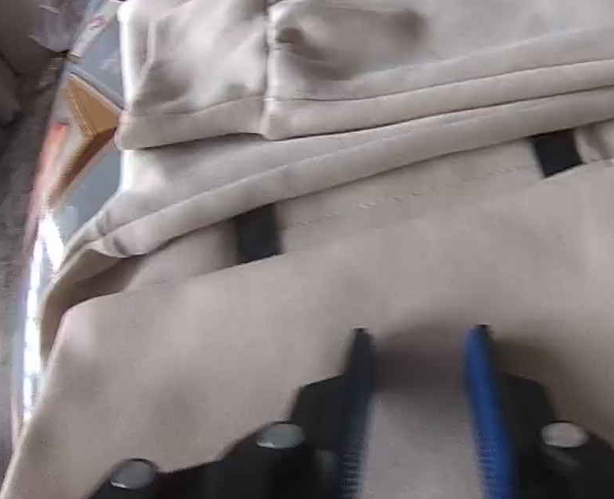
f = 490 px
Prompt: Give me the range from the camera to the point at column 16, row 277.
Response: 860mm.

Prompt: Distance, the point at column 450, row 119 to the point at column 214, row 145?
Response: 80mm.

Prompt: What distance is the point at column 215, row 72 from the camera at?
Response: 179mm.

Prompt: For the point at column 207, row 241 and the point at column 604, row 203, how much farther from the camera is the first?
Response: 41mm.

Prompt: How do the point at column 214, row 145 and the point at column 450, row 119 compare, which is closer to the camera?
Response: The point at column 450, row 119.

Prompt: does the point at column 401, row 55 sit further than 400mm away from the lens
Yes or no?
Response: No.

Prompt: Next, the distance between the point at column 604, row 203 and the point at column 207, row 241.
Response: 120mm.

